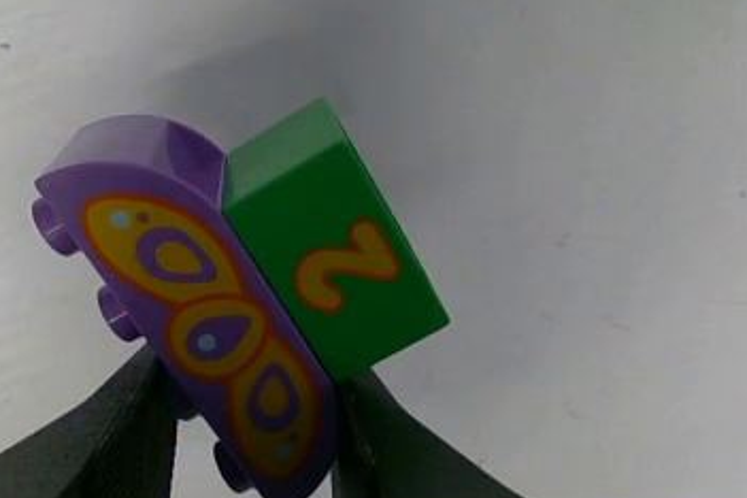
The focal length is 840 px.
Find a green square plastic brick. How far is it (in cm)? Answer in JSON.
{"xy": [305, 207], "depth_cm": 11.0}
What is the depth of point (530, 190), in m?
0.197
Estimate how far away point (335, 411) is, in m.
0.121
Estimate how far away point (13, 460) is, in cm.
8.8
